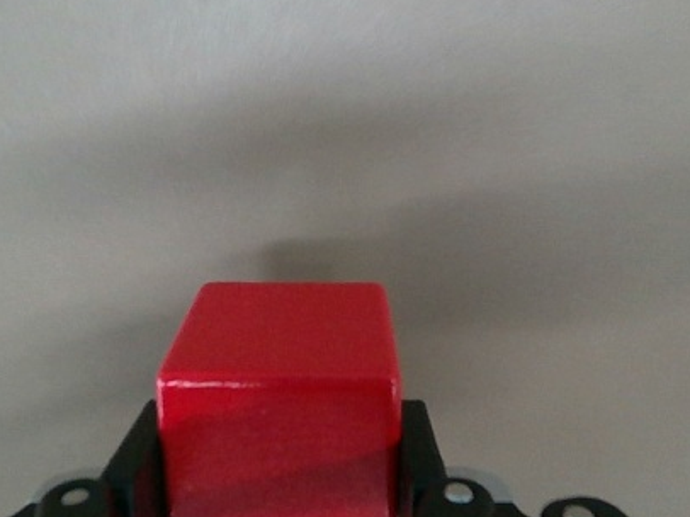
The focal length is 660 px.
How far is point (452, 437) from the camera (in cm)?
24.4
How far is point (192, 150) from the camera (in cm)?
21.8
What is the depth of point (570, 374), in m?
0.240
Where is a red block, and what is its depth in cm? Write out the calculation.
Location: (279, 392)
Edge pixels: (160, 427), (400, 427)
Apparent size = 400 − 160 = 240 px
Actual size ≈ 4.9 cm
Depth = focal length × actual size ÷ apparent size = 660 × 4.9 ÷ 240 = 13.5 cm
